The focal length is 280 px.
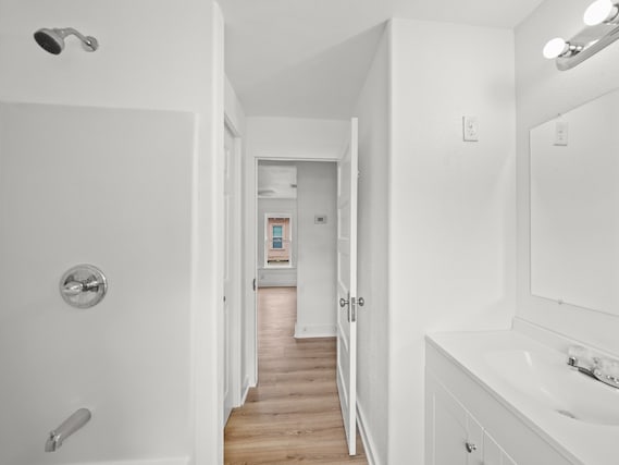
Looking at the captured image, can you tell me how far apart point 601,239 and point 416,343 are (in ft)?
2.70

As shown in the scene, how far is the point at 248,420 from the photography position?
2058 mm

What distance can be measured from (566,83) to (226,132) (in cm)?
193

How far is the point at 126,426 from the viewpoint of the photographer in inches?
46.7

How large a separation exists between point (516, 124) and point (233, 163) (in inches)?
72.5

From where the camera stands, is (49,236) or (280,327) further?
(280,327)

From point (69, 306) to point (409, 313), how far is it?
1434 millimetres

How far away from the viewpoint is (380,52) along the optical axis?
153 centimetres

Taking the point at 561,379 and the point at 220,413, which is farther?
the point at 220,413

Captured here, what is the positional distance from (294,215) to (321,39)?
607 centimetres

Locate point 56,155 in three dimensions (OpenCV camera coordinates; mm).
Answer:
(-992, -304, 1170)

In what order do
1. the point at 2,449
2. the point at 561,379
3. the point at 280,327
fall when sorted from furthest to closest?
1. the point at 280,327
2. the point at 2,449
3. the point at 561,379

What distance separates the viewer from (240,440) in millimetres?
1872

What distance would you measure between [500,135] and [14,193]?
2.12 meters

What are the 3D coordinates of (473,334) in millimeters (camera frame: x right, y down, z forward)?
(778, 483, 1305)

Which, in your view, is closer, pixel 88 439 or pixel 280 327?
pixel 88 439

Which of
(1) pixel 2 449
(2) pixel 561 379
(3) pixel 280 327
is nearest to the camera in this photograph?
(2) pixel 561 379

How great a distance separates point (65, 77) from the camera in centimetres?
120

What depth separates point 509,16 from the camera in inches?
50.4

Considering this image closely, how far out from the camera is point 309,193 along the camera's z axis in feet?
12.5

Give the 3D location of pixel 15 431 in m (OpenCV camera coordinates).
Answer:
(-1.13, 0.77, 1.16)

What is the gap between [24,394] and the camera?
45.7 inches

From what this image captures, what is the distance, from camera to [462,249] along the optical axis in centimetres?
134
